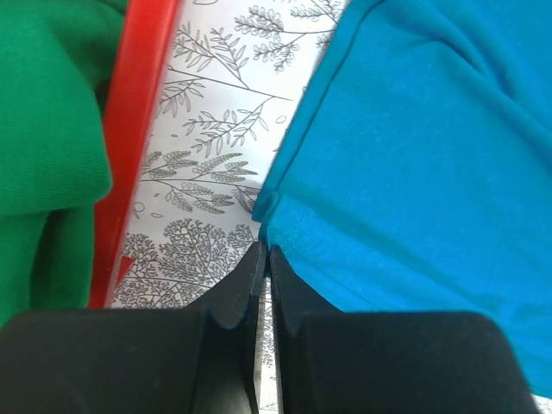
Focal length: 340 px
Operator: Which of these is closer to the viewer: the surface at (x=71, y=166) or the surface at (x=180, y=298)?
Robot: The surface at (x=71, y=166).
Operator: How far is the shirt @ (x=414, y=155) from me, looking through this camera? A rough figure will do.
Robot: About 0.20m.
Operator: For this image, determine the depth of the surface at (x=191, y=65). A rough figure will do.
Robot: About 0.18m.
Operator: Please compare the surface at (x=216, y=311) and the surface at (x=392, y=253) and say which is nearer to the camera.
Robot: The surface at (x=216, y=311).
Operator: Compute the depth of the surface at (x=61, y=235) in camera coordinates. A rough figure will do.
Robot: About 0.09m.
